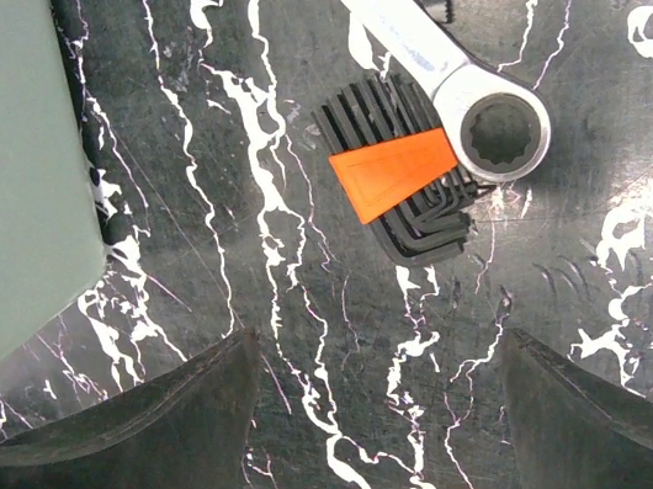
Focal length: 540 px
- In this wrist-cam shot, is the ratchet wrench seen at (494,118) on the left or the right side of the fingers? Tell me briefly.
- The ratchet wrench seen at (494,118)? right.
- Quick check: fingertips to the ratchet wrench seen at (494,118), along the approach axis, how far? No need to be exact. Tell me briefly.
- Still 9 cm.
